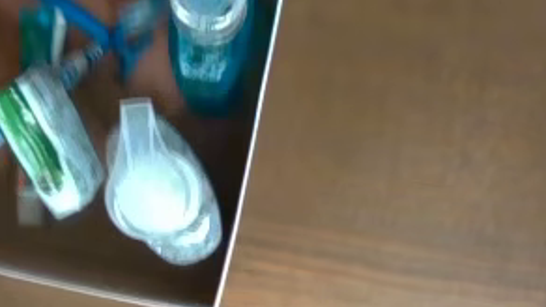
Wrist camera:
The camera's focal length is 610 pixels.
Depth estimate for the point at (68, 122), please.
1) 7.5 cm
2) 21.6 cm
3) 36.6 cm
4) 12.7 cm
3)
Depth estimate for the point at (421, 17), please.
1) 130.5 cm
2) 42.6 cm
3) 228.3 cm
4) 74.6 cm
2)
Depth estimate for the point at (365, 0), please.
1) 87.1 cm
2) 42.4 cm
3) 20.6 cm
2)
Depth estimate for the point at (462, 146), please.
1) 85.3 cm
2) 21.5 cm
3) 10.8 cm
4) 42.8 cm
4)
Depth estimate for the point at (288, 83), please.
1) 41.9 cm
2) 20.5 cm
1)
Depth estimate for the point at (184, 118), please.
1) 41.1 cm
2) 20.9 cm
1)
